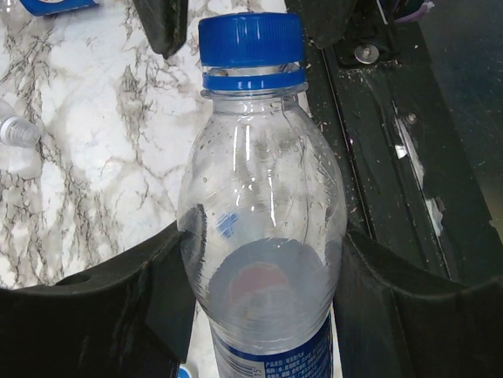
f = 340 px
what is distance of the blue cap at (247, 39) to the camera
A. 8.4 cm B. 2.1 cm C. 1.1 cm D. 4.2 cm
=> A
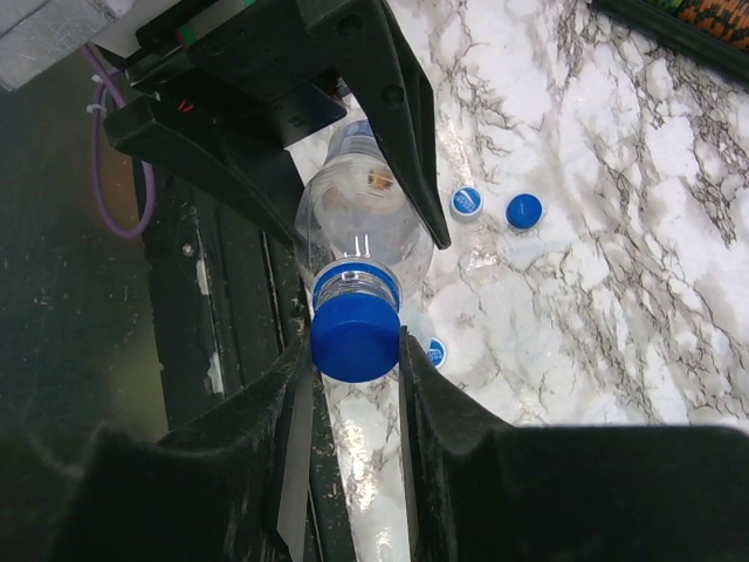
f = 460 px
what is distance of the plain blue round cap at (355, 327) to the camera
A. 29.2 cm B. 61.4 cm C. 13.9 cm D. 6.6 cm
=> C
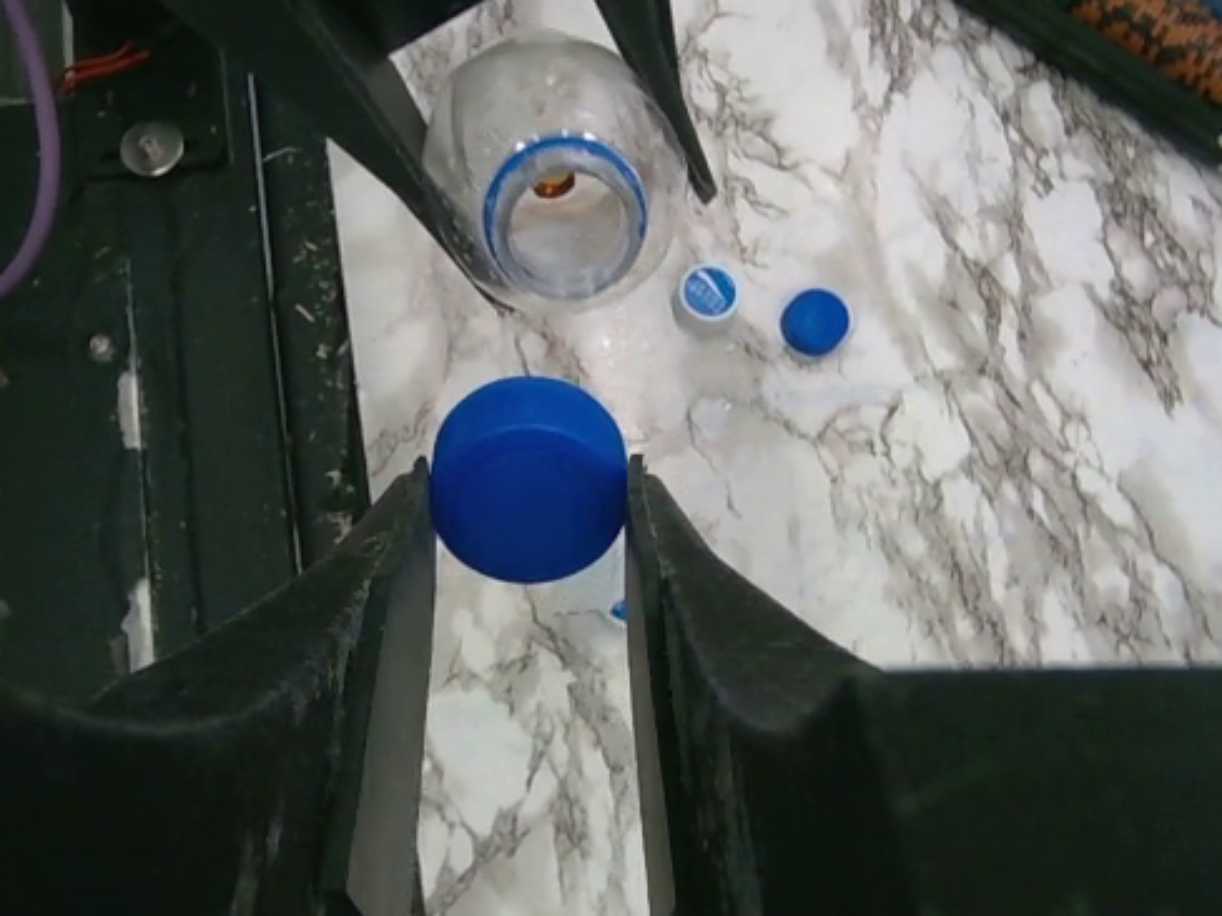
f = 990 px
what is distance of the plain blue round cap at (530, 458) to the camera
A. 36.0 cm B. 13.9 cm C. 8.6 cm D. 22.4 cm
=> B
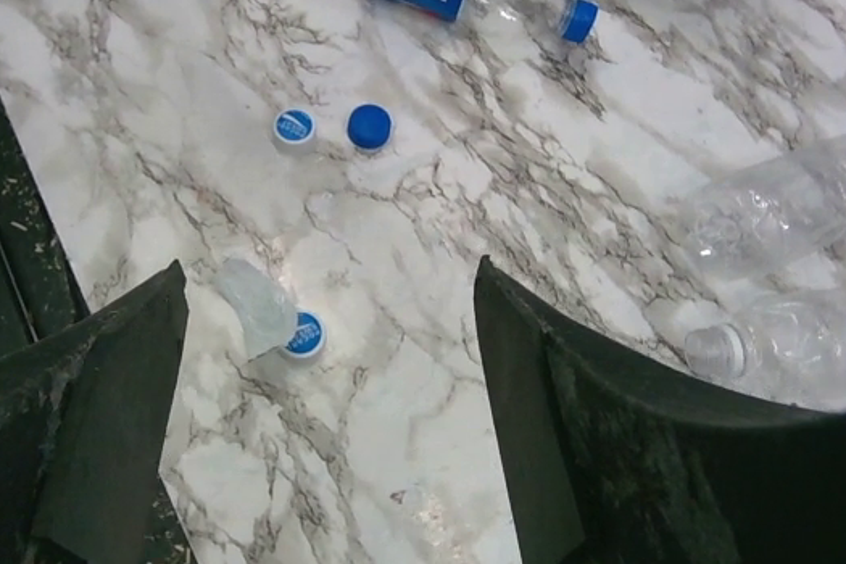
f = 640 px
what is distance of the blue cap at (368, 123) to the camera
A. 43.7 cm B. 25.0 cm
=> A
